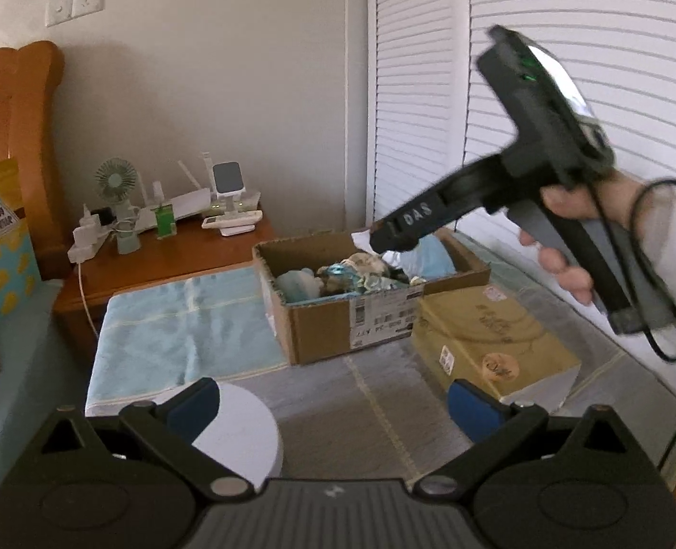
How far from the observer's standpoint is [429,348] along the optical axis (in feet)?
0.999

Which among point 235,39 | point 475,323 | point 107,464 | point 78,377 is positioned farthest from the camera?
point 235,39

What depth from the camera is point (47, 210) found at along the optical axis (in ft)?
1.936

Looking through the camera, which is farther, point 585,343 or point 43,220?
point 43,220

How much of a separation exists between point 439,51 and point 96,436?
773 mm

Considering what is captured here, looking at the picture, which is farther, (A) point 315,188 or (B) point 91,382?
(A) point 315,188

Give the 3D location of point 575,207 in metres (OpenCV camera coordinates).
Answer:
(0.124, -0.037, 0.154)

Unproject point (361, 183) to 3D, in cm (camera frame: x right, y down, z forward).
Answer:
(7.2, -27.9, 106.9)

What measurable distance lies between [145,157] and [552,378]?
3.226ft

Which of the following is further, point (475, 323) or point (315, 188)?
point (315, 188)

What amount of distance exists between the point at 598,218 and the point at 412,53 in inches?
28.25

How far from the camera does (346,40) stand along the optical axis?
864mm

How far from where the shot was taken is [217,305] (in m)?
0.409

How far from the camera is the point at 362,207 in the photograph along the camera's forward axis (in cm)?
110.6

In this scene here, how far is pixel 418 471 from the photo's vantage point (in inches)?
8.77

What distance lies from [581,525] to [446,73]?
0.735m

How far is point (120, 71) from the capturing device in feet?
2.254

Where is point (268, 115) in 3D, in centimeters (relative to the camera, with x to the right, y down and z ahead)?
(-18.9, -44.3, 90.1)

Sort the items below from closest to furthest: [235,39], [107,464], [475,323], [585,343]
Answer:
[107,464], [475,323], [585,343], [235,39]

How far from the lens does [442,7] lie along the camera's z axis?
1.767ft

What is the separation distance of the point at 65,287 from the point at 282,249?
20.46 inches

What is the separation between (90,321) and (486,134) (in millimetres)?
769

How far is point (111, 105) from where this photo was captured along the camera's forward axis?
71.8cm
